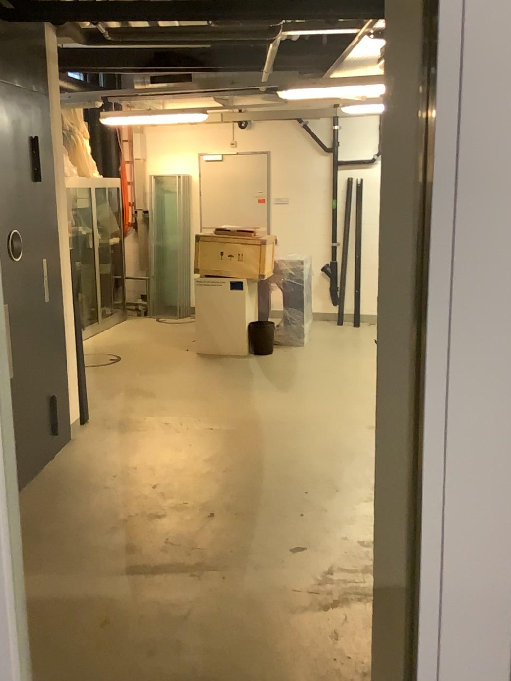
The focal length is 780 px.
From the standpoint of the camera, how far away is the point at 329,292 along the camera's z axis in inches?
117

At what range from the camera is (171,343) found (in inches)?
67.1

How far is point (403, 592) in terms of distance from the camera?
1520mm

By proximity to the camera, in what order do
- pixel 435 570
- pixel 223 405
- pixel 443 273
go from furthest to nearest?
pixel 223 405 > pixel 435 570 > pixel 443 273

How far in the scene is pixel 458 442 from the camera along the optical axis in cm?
72

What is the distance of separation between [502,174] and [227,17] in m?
2.25

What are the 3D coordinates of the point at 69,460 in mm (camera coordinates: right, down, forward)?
(-679, 439, 2841)

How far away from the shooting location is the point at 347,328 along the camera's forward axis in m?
3.01

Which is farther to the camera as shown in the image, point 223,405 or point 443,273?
point 223,405

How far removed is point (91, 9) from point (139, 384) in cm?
158

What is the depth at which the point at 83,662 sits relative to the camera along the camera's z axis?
317cm

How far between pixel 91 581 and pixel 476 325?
323 cm

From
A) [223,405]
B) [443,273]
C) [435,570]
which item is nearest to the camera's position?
[443,273]

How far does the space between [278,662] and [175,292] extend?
212 centimetres

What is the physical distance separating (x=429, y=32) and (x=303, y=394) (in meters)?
2.32

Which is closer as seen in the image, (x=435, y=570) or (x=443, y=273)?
(x=443, y=273)

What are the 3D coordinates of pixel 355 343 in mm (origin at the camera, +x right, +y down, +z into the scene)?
(382, 11, 2984)

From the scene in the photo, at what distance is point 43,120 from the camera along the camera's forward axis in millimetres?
2682

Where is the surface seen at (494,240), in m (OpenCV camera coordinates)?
(0.21, -0.09, 0.68)

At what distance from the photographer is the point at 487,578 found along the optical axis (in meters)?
0.76

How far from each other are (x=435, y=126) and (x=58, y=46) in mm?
2353

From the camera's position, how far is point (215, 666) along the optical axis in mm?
3103
